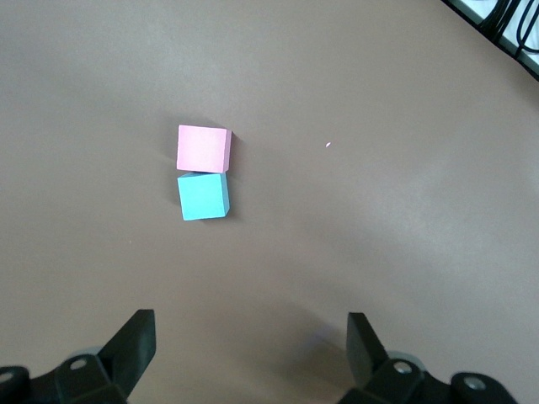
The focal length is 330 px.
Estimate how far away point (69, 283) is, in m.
0.534
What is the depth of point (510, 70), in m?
0.481
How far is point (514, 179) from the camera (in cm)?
51.3
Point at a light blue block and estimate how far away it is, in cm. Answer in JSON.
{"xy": [203, 191], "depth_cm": 44.9}
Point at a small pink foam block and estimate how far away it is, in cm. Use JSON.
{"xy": [203, 146], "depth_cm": 43.7}
